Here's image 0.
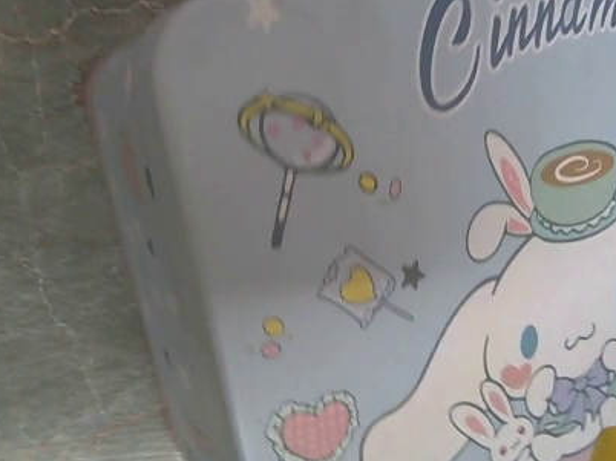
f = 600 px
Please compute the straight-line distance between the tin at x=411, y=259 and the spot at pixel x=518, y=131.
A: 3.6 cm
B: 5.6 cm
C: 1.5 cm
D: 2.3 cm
A
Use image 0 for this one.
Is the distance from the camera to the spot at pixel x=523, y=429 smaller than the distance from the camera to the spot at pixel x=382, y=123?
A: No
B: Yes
A
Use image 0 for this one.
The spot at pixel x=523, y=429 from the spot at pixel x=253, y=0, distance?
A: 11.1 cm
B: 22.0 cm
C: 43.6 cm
A
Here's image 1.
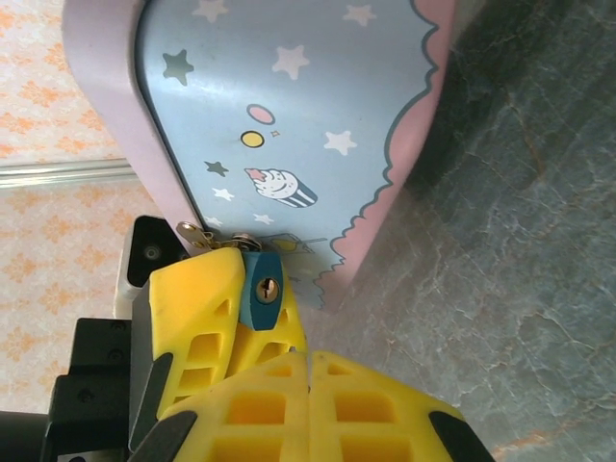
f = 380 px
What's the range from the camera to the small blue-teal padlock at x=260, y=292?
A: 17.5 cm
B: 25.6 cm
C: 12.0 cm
C
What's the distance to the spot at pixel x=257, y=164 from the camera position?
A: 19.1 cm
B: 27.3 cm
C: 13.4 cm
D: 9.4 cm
D
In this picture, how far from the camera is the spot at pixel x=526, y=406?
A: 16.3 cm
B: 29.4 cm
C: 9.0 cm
A
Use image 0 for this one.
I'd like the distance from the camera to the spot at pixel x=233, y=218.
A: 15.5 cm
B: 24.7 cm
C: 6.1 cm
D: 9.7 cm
D
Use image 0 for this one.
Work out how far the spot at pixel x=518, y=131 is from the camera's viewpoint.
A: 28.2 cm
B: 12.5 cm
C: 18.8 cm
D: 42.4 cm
B
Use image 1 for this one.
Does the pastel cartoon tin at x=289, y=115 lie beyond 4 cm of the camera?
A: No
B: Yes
B
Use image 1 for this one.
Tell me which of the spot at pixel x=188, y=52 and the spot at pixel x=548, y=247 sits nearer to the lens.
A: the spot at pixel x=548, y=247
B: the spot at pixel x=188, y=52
B
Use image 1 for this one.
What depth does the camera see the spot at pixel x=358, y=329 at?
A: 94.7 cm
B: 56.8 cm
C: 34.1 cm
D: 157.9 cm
C
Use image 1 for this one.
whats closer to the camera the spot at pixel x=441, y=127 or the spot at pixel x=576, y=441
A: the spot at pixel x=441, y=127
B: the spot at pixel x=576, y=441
B
